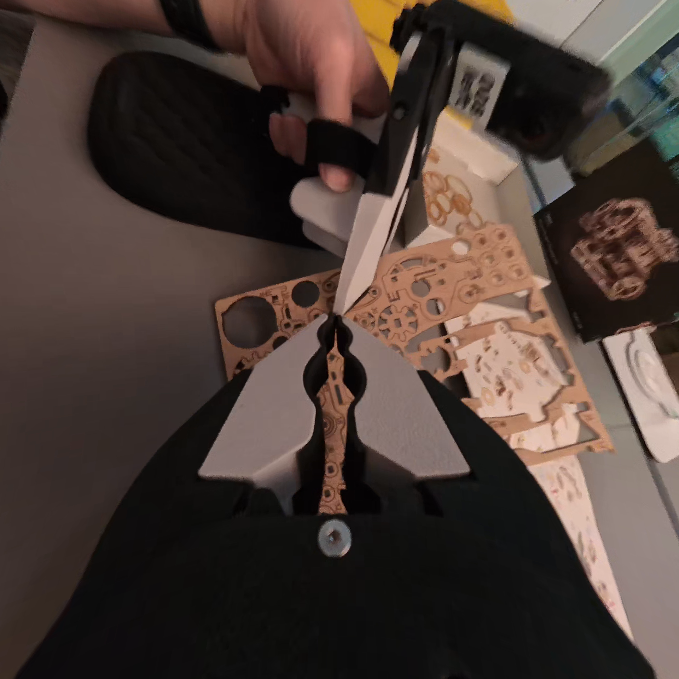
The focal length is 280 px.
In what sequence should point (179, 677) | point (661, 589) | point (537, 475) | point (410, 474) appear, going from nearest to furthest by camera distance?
1. point (179, 677)
2. point (410, 474)
3. point (537, 475)
4. point (661, 589)

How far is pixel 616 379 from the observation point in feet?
1.229

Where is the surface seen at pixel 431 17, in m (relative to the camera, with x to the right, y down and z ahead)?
(0.050, -0.177, 0.157)

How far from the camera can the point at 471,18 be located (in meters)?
0.154

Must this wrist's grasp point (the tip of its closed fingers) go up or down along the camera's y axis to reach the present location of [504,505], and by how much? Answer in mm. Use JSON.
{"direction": "down", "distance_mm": 47}

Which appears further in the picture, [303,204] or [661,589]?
[661,589]

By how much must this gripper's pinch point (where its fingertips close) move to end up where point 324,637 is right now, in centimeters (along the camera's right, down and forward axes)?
(0.0, 5.5, -11.3)

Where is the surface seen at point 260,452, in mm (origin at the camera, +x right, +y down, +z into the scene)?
(-19, 27, 69)

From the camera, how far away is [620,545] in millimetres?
267

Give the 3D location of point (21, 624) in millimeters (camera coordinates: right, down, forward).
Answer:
(-112, 101, 100)

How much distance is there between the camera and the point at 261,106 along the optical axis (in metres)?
0.213

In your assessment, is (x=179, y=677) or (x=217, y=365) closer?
(x=179, y=677)

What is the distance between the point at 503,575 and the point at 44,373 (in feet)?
0.576

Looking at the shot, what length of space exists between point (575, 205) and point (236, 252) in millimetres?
433

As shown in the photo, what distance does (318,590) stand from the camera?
0.044 meters

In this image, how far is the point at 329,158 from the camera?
0.486 feet

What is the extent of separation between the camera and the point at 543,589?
0.145ft

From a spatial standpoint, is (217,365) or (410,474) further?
(217,365)

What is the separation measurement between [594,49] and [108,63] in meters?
3.538

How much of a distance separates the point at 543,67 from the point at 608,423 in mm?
362

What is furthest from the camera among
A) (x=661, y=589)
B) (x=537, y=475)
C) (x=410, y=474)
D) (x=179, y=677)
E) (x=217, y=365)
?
(x=661, y=589)

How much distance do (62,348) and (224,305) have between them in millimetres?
74

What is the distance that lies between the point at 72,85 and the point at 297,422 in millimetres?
250

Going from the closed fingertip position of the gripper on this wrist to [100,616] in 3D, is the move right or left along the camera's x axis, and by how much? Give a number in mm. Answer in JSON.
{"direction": "left", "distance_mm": 33}

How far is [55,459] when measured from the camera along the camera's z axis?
11.8 centimetres

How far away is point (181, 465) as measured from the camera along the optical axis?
6.6cm

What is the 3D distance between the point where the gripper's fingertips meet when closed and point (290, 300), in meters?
0.031
